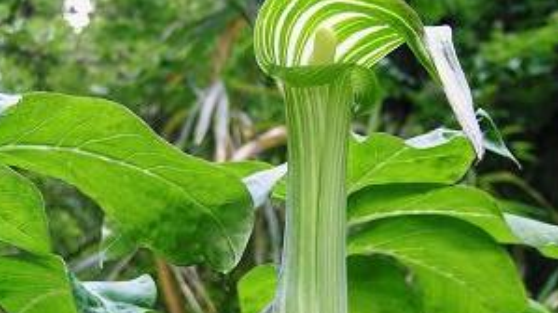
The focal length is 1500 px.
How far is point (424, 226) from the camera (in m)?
0.477
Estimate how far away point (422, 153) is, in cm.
46.5
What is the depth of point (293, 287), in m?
0.402
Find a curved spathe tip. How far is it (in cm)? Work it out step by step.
Position in the image: (454, 82)
Endpoints: (432, 27), (480, 159)
Size in the image = sqrt((480 - 432)^2 + (159 - 27)^2) = 140 px
Real size ≈ 3.4 cm
Distance from the camera = focal length * real size / size in the image = 1500 * 3.4 / 140 = 36.4 cm
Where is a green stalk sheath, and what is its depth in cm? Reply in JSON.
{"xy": [312, 258], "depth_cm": 40.1}
